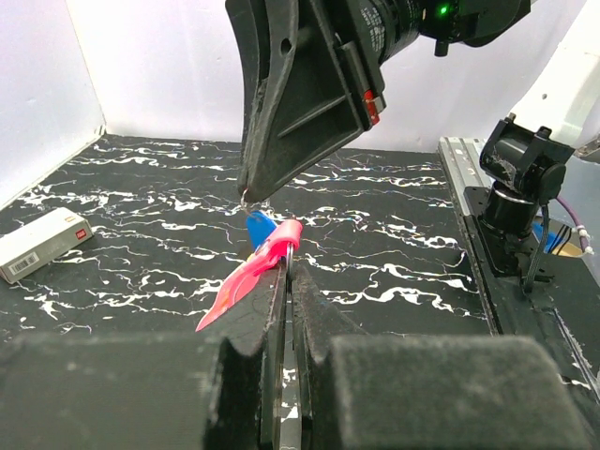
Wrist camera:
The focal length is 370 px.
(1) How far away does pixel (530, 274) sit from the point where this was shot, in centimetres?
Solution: It's 41.2 centimetres away.
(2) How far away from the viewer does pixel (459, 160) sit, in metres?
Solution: Roughly 0.675 metres.
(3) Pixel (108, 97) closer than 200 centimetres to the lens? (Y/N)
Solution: Y
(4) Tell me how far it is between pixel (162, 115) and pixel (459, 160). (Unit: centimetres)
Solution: I get 62.4 centimetres.
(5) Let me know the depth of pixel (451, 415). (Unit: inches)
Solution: It's about 1.2 inches away.
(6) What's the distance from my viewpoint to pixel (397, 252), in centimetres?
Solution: Around 48.0 centimetres.
